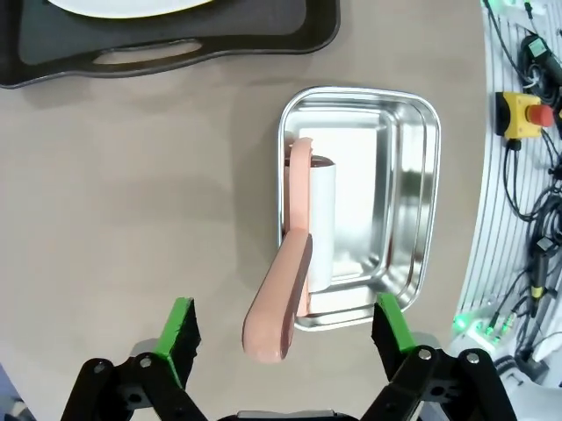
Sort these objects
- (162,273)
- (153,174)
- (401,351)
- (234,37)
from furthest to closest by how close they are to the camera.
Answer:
(162,273), (153,174), (234,37), (401,351)

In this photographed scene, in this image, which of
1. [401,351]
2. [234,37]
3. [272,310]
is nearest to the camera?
[401,351]

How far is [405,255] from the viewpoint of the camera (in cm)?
27.4

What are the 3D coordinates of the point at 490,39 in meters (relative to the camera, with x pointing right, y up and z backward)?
(0.370, 0.310, -0.410)

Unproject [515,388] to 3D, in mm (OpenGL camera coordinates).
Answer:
(432, -316, -404)

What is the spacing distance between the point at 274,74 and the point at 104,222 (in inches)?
7.31

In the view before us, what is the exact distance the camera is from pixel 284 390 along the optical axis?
33.7 centimetres

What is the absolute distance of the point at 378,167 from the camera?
27.5 centimetres

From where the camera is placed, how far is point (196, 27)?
211 millimetres

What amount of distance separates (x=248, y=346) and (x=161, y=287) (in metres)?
0.18

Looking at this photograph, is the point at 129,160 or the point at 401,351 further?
the point at 129,160

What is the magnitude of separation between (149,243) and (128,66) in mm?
145

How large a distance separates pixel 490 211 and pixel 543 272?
24.6 cm

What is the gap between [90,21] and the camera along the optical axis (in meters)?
0.19

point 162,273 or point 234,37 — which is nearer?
point 234,37

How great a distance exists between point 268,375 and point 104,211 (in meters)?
0.24

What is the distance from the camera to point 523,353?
28.10 inches

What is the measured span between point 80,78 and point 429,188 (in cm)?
29.6

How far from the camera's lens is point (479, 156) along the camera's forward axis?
0.30 meters

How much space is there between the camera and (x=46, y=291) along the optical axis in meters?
0.25

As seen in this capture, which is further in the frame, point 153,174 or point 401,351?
point 153,174

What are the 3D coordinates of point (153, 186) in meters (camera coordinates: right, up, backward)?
(-0.102, 0.024, -0.243)

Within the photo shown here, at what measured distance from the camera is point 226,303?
0.29 m
